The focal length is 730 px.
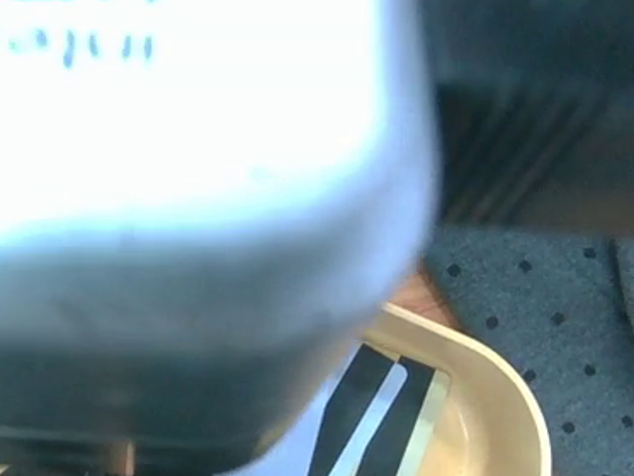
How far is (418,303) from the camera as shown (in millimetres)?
274

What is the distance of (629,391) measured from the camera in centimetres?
27.5

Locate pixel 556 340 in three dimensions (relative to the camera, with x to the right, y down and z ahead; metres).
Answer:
(0.079, 0.036, 0.270)

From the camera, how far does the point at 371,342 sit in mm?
264

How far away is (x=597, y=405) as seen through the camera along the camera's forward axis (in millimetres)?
269

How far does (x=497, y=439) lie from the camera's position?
0.251m

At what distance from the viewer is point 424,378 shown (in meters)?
0.261

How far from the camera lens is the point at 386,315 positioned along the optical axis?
0.771 ft

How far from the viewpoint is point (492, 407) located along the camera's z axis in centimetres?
24.9

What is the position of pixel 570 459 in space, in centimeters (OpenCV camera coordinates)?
(8.2, 7.4, 26.0)

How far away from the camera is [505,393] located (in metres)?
0.238
